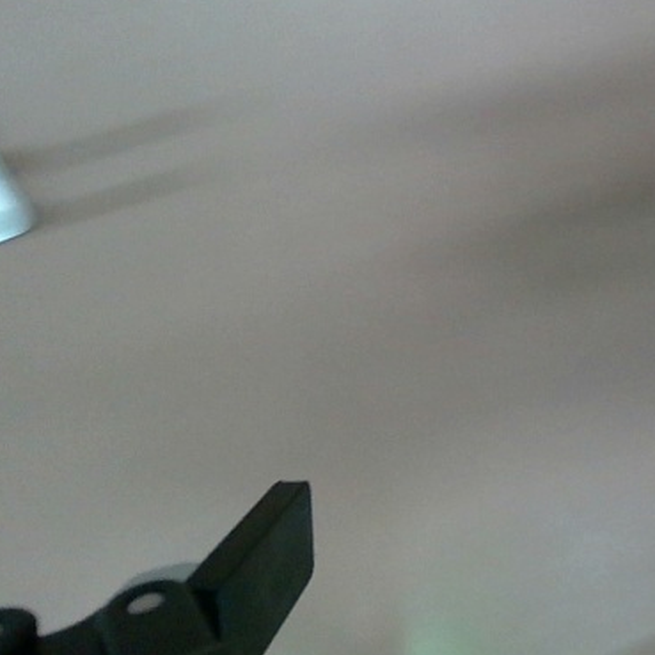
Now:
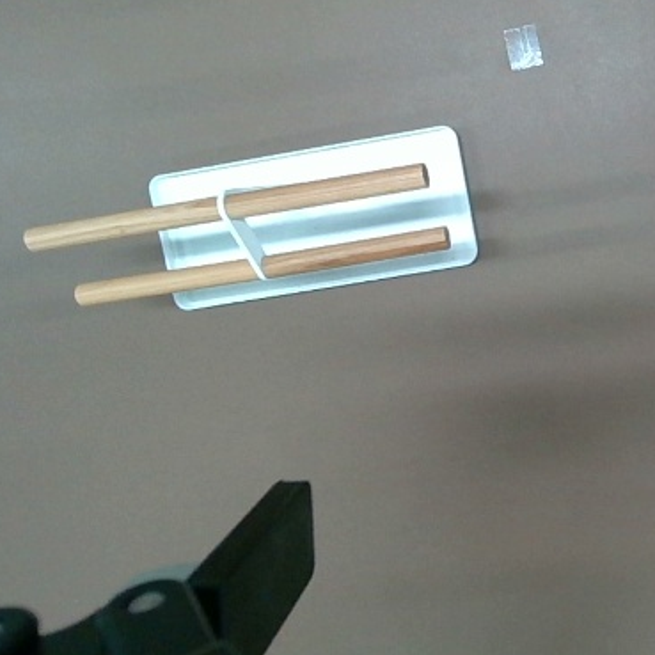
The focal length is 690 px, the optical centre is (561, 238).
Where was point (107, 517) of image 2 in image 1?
out of view
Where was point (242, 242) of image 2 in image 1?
out of view
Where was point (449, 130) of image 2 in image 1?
out of view
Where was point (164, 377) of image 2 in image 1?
out of view
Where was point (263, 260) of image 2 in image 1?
out of view
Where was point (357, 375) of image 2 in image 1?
out of view
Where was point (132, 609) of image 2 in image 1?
on the gripper
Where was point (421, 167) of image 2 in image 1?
out of view
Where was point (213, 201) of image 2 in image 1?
out of view
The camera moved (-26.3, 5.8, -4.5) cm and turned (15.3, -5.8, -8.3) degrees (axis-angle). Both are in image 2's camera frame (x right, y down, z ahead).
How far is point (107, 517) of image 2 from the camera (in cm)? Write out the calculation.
Match in image 1: out of view, so can't triangulate
Depth: about 55.7 cm
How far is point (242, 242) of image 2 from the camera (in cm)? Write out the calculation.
Match in image 1: out of view, so can't triangulate
Depth: about 40.8 cm
